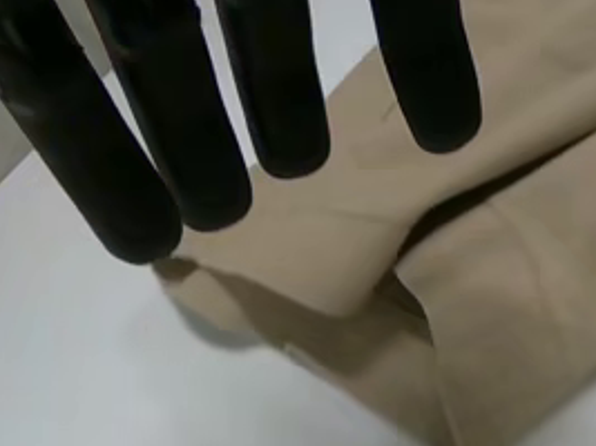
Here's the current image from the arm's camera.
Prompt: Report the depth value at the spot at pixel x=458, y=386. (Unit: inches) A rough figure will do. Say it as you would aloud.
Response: Nine inches

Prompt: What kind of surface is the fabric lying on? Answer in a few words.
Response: A smooth white surface.

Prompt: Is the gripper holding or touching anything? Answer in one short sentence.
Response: One black fingertip appears to be at the edge of the tan fabric, but it isn't clear whether it is gripping it.

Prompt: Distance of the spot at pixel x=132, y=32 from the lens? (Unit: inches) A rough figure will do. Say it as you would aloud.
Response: Five inches

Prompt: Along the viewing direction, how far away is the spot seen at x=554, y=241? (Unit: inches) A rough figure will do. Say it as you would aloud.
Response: Ten inches

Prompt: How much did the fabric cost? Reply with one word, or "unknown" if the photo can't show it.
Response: Unknown

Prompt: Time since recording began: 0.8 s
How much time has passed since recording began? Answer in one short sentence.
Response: 0.8 s have passed since recording began.

